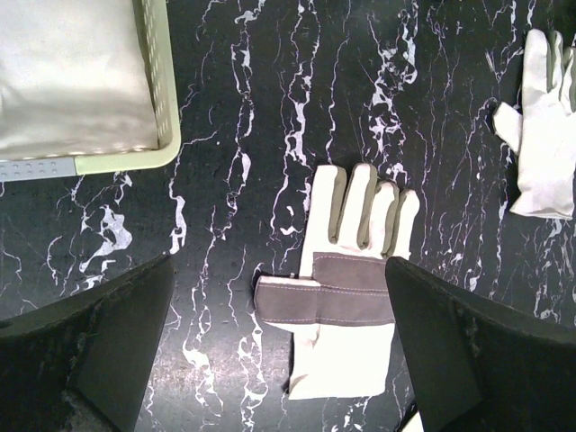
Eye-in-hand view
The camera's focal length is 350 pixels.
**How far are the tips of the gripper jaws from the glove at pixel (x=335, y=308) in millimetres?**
240mm

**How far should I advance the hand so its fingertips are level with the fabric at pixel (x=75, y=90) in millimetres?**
159mm

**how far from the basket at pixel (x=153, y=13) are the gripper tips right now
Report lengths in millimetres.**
196mm

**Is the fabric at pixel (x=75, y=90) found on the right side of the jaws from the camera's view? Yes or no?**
No

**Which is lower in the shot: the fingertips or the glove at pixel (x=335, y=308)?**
The glove at pixel (x=335, y=308)

